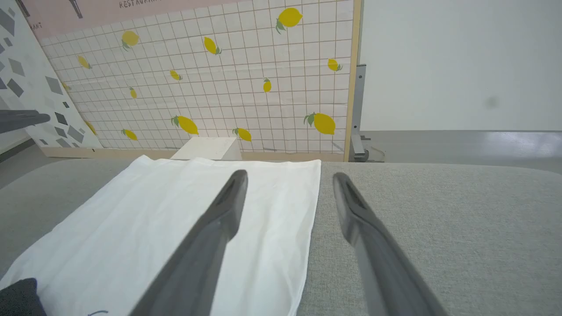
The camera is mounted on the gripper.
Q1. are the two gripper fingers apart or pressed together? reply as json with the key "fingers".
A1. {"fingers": "apart"}

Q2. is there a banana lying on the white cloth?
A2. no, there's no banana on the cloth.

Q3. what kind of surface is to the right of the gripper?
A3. a plain grey, speckled surface

Q4. Which one is deeper in the image, the spot at pixel 457,65 or the point at 62,261?
A4. the spot at pixel 457,65

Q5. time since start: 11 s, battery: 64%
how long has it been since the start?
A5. it's been 11 seconds since the start.

